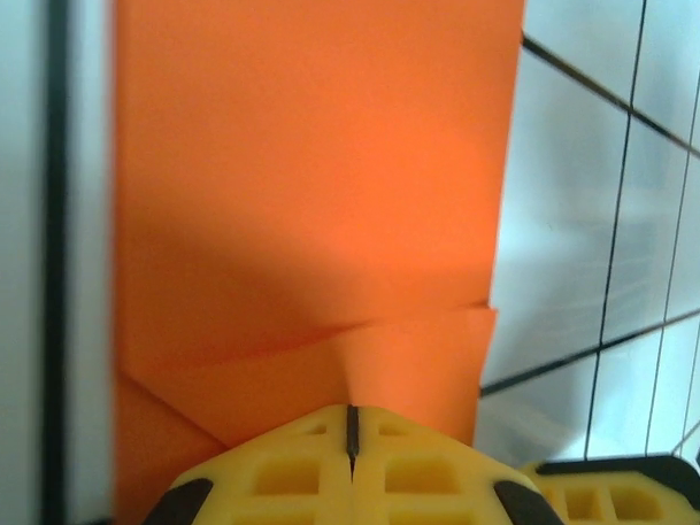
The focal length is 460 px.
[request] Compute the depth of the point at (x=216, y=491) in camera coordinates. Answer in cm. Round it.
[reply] 6
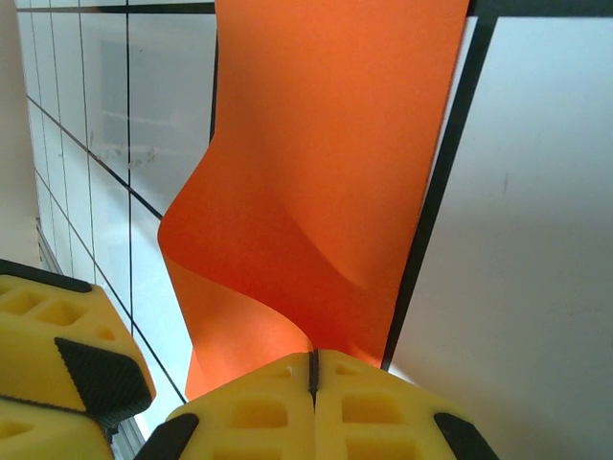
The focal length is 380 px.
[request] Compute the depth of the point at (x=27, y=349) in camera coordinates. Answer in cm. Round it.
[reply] 9
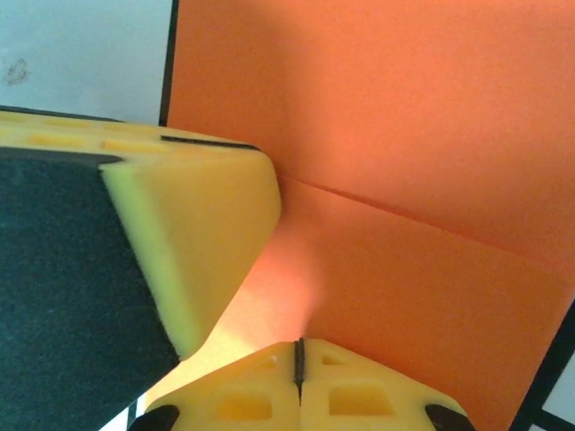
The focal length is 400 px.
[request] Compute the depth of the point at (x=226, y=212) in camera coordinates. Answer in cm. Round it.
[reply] 7
